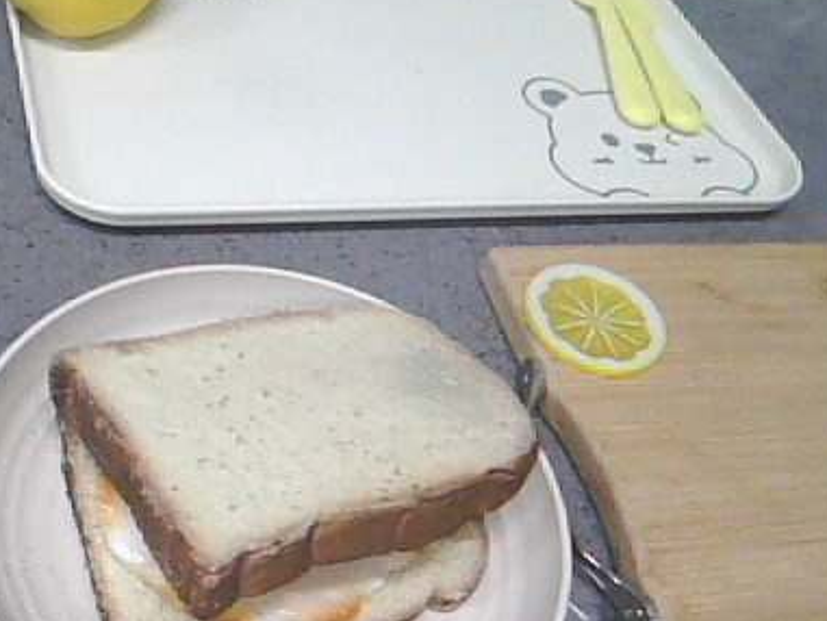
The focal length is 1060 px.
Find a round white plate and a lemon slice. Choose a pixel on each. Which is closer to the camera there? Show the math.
Round white plate: at (9, 515), depth ~ 33.7 cm
Lemon slice: at (593, 320), depth ~ 43.1 cm
Comparison: 33.7 < 43.1
Closer: round white plate
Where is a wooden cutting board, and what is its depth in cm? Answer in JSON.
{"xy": [789, 470], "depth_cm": 41.1}
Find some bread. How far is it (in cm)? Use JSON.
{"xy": [289, 435], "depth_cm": 32.0}
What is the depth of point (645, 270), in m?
0.46
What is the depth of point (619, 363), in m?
0.42
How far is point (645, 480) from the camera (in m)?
0.39
